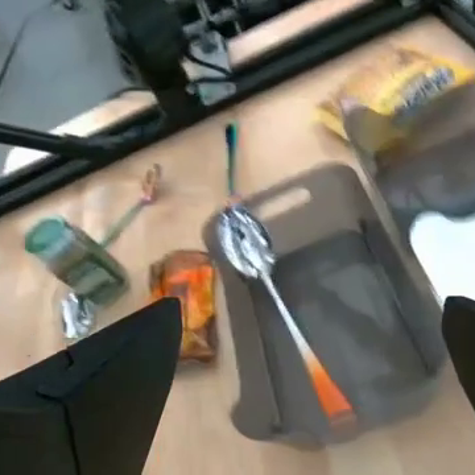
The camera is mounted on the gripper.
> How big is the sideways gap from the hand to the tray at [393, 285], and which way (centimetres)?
9.5 cm to the right.
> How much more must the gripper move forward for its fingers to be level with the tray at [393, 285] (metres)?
Roughly 0.232 m.
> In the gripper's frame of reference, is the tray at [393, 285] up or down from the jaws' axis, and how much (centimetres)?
10.8 cm down.
